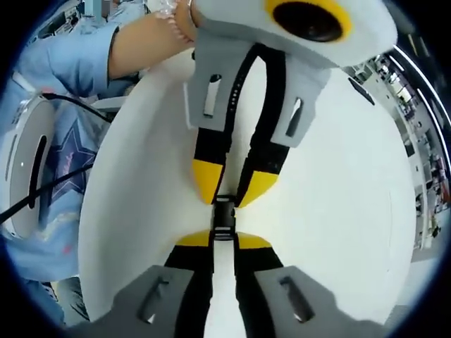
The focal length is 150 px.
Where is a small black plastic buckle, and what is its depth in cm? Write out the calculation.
Position in the image: (224, 220)
Edges: (213, 217), (235, 217)
Size in the image = 235 - 213 = 22 px
Actual size ≈ 1.9 cm
Depth = focal length × actual size / size in the image = 150 × 1.9 / 22 = 13.0 cm
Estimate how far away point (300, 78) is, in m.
0.066
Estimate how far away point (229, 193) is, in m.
0.138
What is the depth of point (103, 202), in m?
0.114
